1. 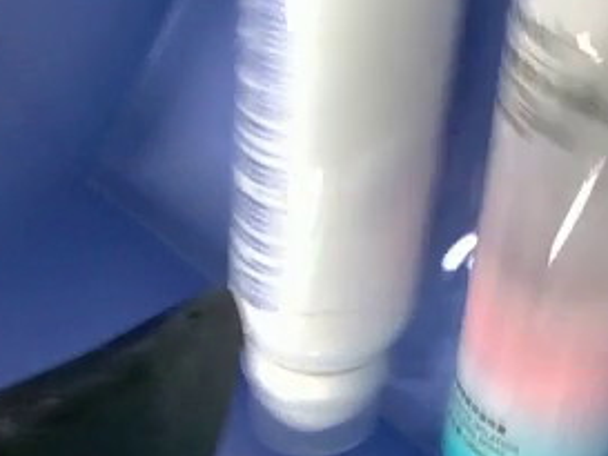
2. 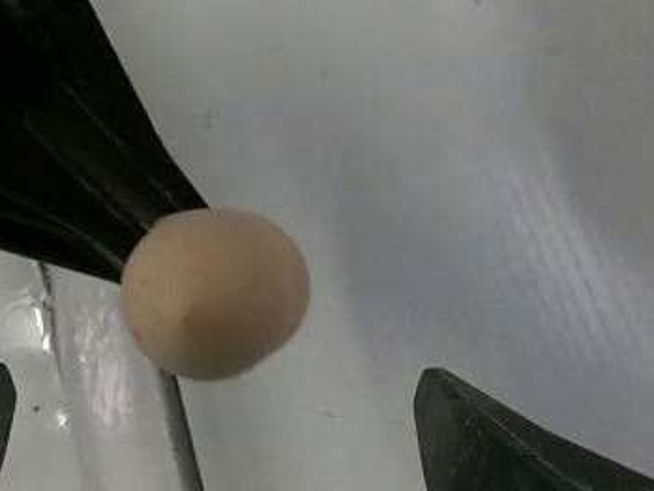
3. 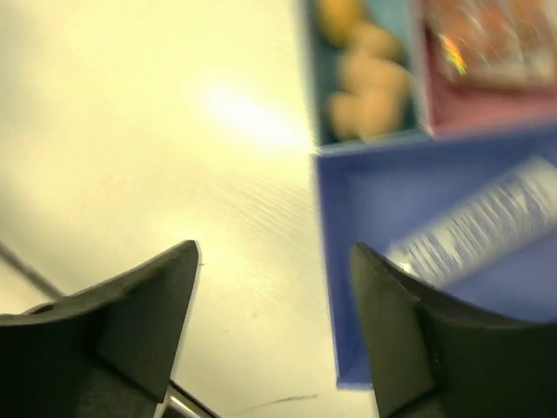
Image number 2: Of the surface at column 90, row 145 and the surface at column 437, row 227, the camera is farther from the surface at column 437, row 227.
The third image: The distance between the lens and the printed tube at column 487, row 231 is 9in.
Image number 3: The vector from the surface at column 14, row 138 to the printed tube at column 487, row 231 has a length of 21in.
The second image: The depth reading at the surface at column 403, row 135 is 12in.
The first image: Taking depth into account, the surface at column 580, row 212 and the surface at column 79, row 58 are 5in apart.
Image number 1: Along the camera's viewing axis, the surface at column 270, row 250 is 7in out.
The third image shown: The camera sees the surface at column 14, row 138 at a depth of 17in.
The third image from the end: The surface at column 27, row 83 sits 8in from the camera.
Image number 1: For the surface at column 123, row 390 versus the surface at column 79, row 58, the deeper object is the surface at column 79, row 58.
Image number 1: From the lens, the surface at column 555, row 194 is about 6in away.
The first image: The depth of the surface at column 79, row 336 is 9in.
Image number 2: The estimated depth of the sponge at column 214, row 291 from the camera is 5in.
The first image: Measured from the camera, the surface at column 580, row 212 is 6in away.
